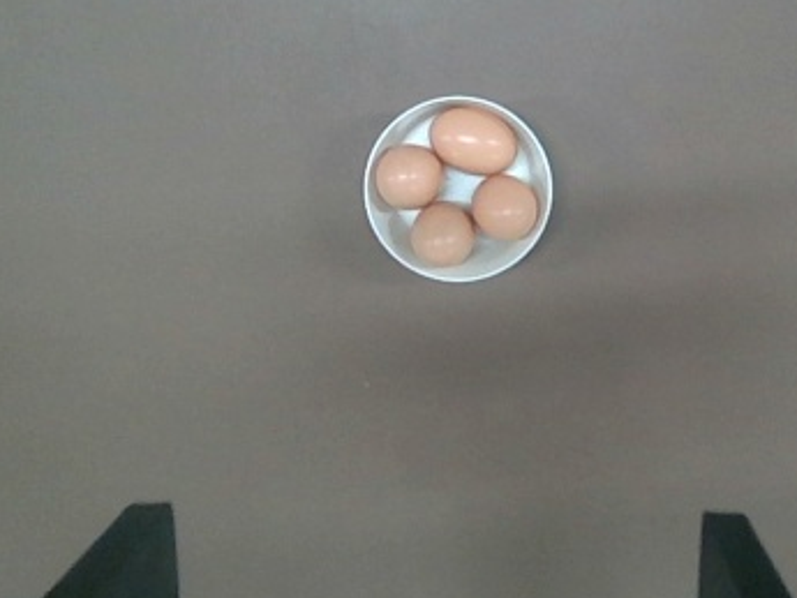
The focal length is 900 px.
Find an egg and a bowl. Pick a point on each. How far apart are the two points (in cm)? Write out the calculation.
Egg: at (470, 135), depth ≈ 56.5 cm
Bowl: at (490, 255), depth ≈ 58.5 cm
Gap across the image ≈ 7.8 cm
Depth gap = 58.5 − 56.5 = 2.0 cm
Total distance = √(gap across the image² + depth gap²) = √(7.8² + 2.0²) = 8.1 cm
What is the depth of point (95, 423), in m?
0.642
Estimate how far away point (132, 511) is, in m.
0.142
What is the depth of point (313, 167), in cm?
61.1
